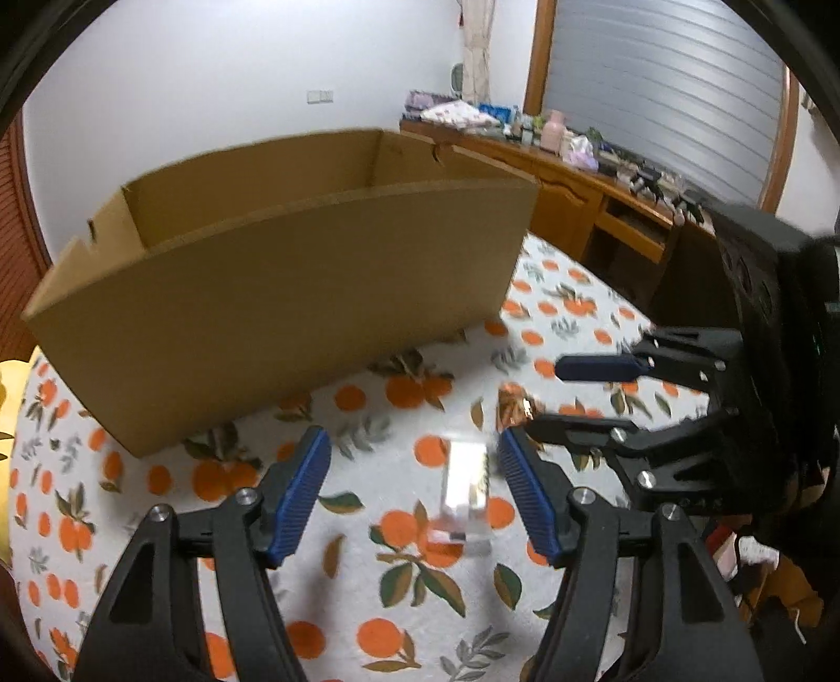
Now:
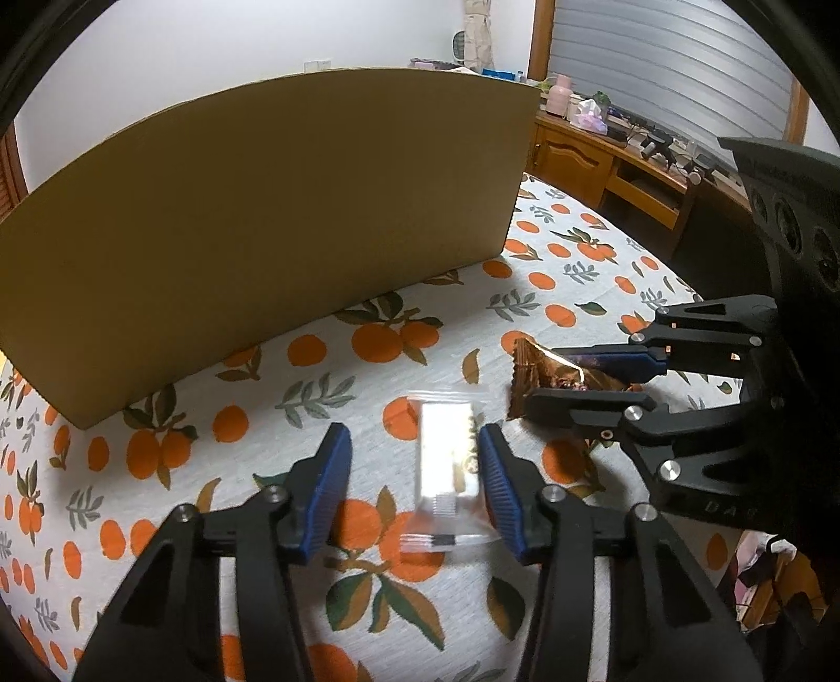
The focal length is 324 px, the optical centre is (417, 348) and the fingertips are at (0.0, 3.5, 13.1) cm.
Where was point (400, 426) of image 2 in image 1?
[427, 457]
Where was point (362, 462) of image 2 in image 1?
[401, 483]
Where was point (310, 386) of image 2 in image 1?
[356, 427]
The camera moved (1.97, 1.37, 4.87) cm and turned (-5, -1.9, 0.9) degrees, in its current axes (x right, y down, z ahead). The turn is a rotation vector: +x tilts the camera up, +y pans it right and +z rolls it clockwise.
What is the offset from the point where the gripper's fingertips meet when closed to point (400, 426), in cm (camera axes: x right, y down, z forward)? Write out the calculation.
In image 1: (427, 457)
Lens distortion: small
Without the rotation = (427, 457) rotated by (5, 1.9, -0.9) degrees = (439, 426)
Parallax in x = 439 − 400 = 39 px
Pixels from centre = 439 − 417 = 22 px
Depth = (focal length × move right − pixels from centre × move ahead) ÷ parallax = (324 × 1.97 − 22 × 4.87) ÷ 39 = (638.28 − 107.14) ÷ 39 = 531.14 ÷ 39 = 13.6 cm
Right of the camera = (x − centre x) × depth ÷ focal length = (400 − 417) × 13.6 ÷ 324 = -0.7 cm
Down from the camera = (y − centre y) × depth ÷ focal length = (426 − 348) × 13.6 ÷ 324 = 3.3 cm
Offset = (right, down, depth) − fingertips = (-0.7, 3.3, 13.6) − (0.0, 3.5, 13.1) = (-0.7, -0.2, 0.5) cm
Would the fingertips close on that exact spot? maybe
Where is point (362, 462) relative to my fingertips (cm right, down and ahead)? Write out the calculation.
In image 1: (401, 483)
Lens distortion: small
Without the rotation = (401, 483) rotated by (5, 1.9, -0.9) degrees = (414, 451)
Parallax in x = 414 − 362 = 52 px
Pixels from centre = 414 − 417 = -3 px
Depth = (focal length × move right − pixels from centre × move ahead) ÷ parallax = (324 × 1.97 − (-3) × 4.87) ÷ 52 = (638.28 − (-14.61)) ÷ 52 = 652.89 ÷ 52 = 12.6 cm
Right of the camera ≈ -2.2 cm
Down from the camera ≈ 4.7 cm
Offset = (right, down, depth) − fingertips = (-2.2, 4.7, 12.6) − (0.0, 3.5, 13.1) = (-2.2, 1.2, -0.5) cm
Would the fingertips close on that exact spot? maybe
